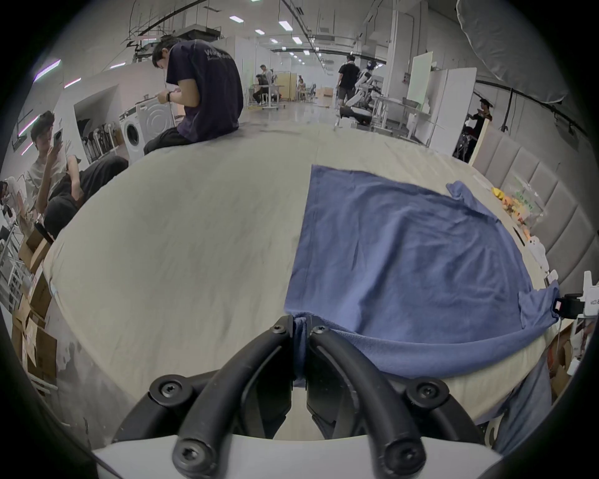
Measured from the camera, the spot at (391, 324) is 6.7 in away.
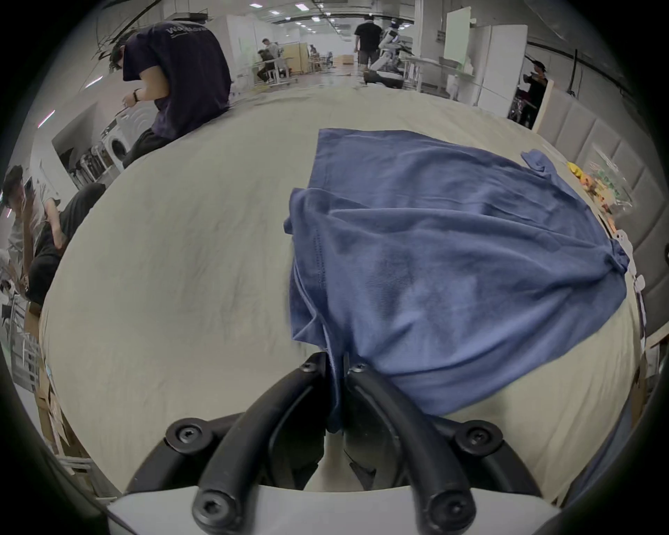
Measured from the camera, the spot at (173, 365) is 4.0 in away.
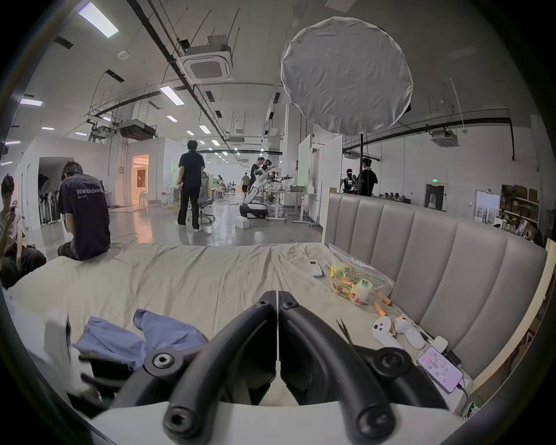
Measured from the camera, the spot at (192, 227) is 122.9 in away.
